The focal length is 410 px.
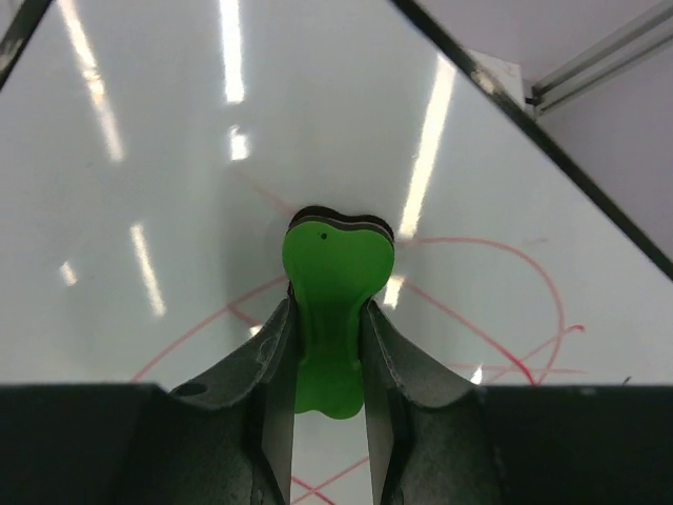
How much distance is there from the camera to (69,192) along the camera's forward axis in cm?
14.8

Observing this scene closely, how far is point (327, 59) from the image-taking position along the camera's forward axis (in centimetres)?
13.6

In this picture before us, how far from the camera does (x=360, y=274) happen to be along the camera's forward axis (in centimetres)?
13.5

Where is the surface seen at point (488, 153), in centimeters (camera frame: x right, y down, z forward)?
(5.5, -3.6, 14.5)

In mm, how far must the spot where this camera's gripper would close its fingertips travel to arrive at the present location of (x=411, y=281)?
35

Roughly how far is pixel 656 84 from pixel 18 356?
1.774ft

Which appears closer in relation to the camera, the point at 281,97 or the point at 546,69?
the point at 281,97

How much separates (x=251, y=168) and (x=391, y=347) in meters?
0.083

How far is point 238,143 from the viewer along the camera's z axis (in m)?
0.143

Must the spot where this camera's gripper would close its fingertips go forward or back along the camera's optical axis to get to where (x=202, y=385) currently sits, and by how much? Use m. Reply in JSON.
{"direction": "back", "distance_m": 0.073}

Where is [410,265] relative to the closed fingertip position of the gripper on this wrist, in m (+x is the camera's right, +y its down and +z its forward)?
(0.031, -0.016, 0.009)

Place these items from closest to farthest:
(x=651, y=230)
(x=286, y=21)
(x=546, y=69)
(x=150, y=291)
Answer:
(x=286, y=21), (x=150, y=291), (x=651, y=230), (x=546, y=69)

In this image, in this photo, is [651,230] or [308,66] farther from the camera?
[651,230]

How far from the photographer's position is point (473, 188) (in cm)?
14.9

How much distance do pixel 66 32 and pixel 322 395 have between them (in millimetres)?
147

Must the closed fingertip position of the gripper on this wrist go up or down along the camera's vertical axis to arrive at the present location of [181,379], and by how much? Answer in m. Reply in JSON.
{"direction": "down", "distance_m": 0.032}

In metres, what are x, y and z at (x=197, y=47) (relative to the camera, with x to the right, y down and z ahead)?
(-0.045, -0.067, 0.133)

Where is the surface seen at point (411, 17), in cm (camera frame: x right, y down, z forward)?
(2.5, -7.7, 13.4)

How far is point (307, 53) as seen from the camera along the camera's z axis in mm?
135

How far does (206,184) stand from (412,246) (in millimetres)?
79

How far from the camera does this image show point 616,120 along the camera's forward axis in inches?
16.92

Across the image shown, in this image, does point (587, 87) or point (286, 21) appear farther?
point (587, 87)

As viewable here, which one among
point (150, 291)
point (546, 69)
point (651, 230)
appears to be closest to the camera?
point (150, 291)

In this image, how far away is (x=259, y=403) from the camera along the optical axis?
0.223 feet

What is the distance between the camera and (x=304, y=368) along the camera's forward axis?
0.144 metres

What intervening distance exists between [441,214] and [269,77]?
3.03 inches

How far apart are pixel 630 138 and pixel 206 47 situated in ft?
1.472
